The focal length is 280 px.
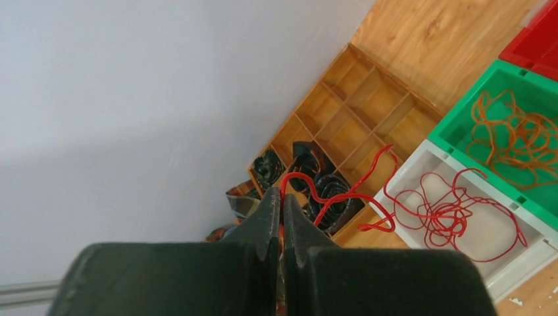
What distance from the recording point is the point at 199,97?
495mm

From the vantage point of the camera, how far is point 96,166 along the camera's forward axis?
47.0 cm

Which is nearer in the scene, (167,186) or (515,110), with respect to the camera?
(515,110)

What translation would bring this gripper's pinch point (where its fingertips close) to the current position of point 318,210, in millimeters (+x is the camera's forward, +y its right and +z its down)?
(349, 60, 69)

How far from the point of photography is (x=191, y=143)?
54.1 centimetres

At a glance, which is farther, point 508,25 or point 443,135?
point 508,25

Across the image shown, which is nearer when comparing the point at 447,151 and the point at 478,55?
the point at 447,151

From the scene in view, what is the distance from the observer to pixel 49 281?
1.800 feet

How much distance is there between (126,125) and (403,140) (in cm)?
45.4

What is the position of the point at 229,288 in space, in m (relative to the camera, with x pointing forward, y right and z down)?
(0.032, -0.006, 0.014)

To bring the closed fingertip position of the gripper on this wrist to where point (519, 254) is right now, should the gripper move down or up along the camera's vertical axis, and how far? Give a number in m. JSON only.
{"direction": "down", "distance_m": 0.088}

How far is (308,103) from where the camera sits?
596 millimetres

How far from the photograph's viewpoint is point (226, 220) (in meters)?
0.724

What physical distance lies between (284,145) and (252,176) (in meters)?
0.099

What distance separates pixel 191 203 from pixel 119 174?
17.1cm

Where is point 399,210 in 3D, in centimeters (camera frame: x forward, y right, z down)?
(41.9, 17.0, 7.4)

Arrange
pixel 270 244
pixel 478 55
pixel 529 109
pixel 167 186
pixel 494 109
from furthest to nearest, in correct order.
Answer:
pixel 167 186 → pixel 478 55 → pixel 494 109 → pixel 529 109 → pixel 270 244

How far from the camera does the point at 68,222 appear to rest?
50.3 cm

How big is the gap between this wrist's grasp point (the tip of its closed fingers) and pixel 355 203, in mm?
322

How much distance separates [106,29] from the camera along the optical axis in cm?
37.2

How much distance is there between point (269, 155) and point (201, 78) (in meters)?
0.210

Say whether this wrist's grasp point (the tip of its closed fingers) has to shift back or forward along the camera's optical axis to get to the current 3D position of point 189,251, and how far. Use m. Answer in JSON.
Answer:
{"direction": "back", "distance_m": 0.115}

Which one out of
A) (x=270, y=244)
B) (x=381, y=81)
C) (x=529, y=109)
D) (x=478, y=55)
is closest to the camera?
(x=270, y=244)

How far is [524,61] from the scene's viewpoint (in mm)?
317

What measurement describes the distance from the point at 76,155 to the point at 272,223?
475mm

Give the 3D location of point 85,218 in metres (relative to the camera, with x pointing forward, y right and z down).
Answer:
(0.513, -0.363, 0.105)

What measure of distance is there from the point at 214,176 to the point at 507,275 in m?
0.513
